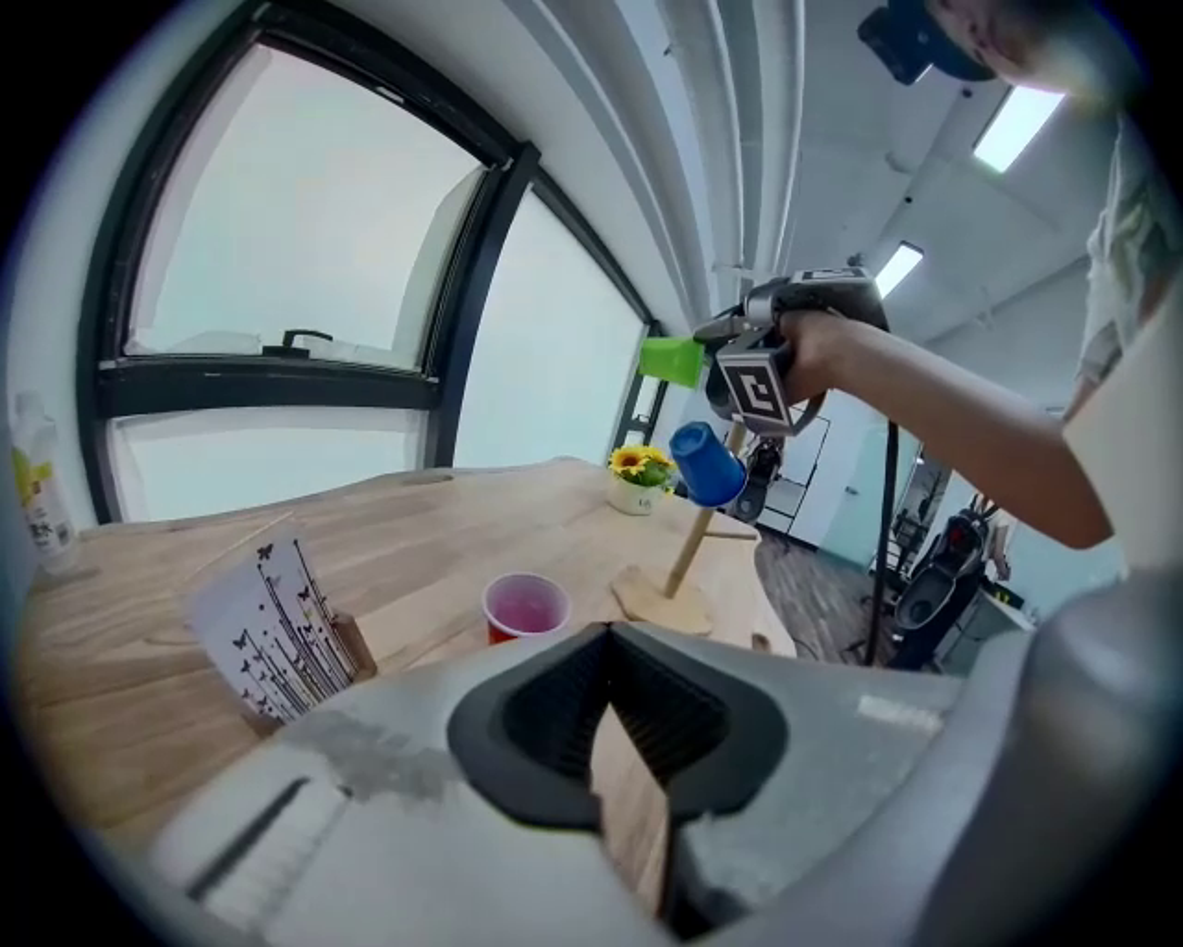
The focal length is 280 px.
**For the blue cup at (712,474), is its width over 3.1 cm? (Y/N)**
Y

